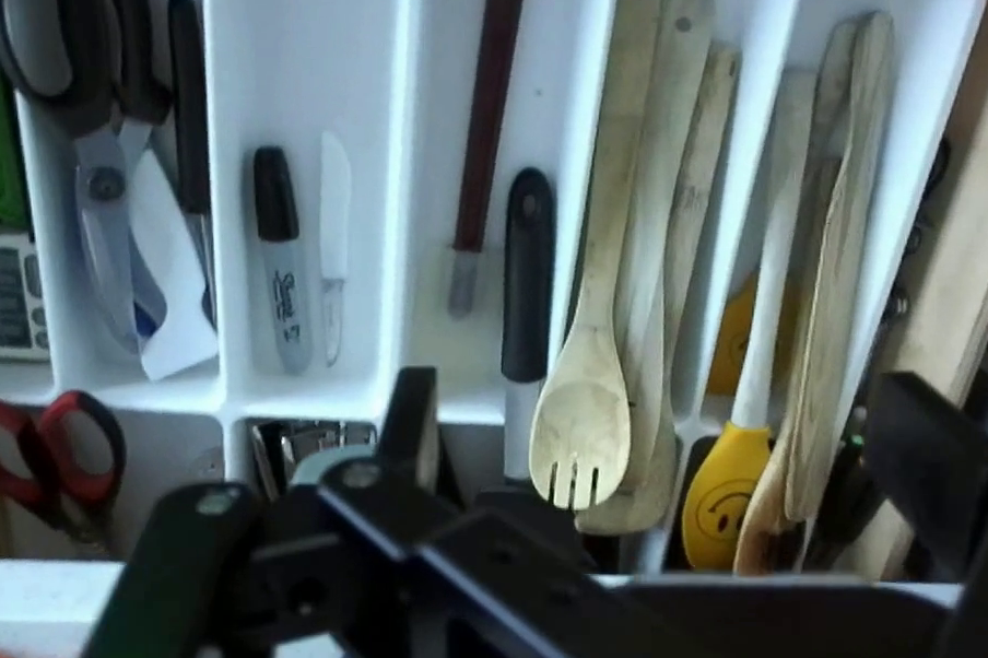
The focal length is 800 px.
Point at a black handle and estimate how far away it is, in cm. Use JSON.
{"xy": [530, 195], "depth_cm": 46.2}
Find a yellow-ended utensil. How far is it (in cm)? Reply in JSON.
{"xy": [725, 482], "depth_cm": 49.8}
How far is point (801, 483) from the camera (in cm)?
49.7
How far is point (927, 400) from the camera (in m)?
0.14
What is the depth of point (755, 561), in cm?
51.4
